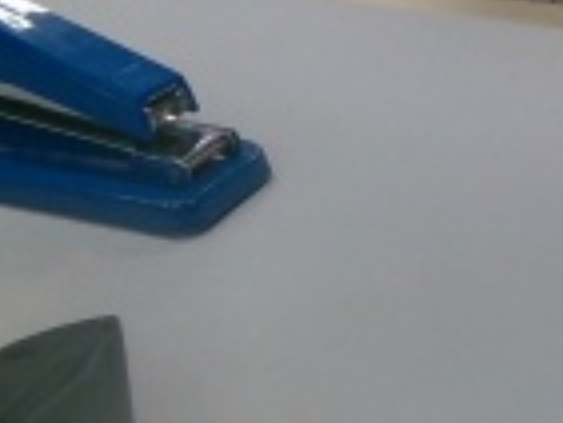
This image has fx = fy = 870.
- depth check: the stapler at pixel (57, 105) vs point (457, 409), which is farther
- the stapler at pixel (57, 105)
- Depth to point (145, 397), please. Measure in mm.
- 208 mm
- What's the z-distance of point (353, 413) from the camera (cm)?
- 19.4 cm
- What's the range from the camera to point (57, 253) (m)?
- 0.268 m
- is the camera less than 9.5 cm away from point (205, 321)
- nope
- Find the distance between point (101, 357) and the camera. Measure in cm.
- 8.8 cm
